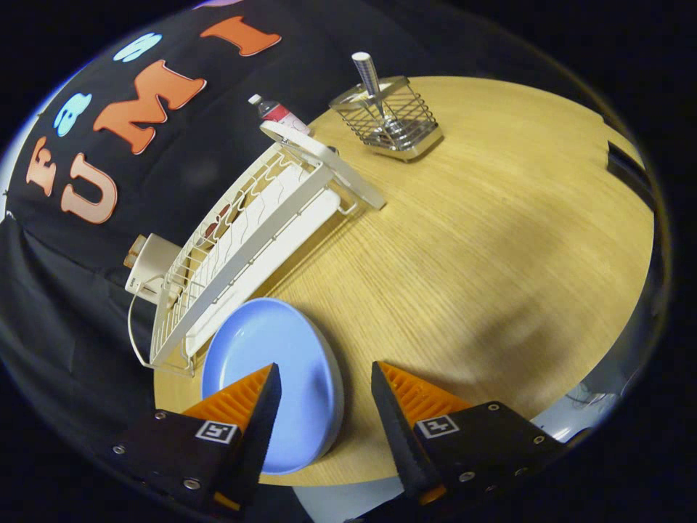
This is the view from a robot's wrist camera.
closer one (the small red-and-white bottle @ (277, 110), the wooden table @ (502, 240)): wooden table
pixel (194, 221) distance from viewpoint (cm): 72.5
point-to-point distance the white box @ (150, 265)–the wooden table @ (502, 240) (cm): 66.6
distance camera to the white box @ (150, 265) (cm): 43.5
